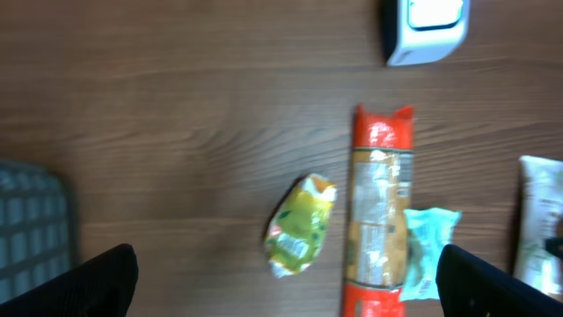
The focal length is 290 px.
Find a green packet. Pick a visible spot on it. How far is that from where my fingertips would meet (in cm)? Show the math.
Where the fingertips would meet: at (280, 260), depth ≈ 9.5 cm
Green packet: at (296, 232), depth ≈ 36.8 cm
Ahead = object depth - fingertip depth = 36.8 - 9.5 = 27.3 cm
Right of the fingertips ≈ 1.7 cm
Down from the fingertips ≈ 6.1 cm
Total distance = sqrt(ahead^2 + right^2 + down^2) = sqrt(27.3^2 + 1.7^2 + 6.1^2) = 28.0 cm
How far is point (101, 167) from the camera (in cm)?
39.8
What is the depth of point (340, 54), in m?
0.43
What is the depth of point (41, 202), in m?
0.31
